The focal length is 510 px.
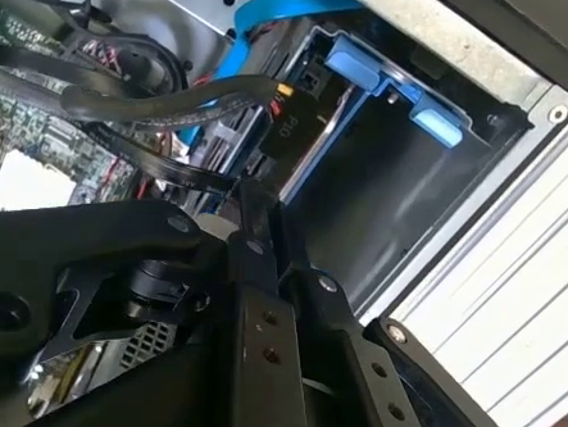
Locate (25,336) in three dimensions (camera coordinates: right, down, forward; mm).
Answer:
(-36, 17, 66)

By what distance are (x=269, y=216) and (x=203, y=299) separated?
0.04 meters

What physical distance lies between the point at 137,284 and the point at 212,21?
0.13 m

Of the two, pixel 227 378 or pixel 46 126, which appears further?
pixel 46 126

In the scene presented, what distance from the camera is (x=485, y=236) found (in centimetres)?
35.5

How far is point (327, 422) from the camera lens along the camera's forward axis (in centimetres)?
8.5

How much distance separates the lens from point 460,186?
17.3cm

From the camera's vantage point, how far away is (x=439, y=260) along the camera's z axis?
0.573 ft

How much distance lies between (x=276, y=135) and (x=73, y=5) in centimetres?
17.9

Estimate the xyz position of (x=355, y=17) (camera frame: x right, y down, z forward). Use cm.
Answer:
(2.1, -5.8, 15.4)

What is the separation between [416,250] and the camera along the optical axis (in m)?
0.18

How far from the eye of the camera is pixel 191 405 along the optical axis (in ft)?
0.25

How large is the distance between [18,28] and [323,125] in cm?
20.9

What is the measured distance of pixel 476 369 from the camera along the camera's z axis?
402 mm

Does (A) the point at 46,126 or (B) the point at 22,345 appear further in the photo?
(A) the point at 46,126

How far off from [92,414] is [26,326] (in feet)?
0.05

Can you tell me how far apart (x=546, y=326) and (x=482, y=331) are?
46mm

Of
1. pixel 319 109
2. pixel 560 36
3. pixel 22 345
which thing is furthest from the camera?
pixel 319 109

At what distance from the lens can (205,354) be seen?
0.09m

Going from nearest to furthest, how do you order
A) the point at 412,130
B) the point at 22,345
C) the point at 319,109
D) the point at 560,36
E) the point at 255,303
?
the point at 22,345, the point at 255,303, the point at 560,36, the point at 319,109, the point at 412,130

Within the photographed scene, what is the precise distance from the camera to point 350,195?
257 mm

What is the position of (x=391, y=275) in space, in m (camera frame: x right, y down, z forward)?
(0.038, 0.022, 0.182)

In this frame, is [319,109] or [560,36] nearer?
[560,36]
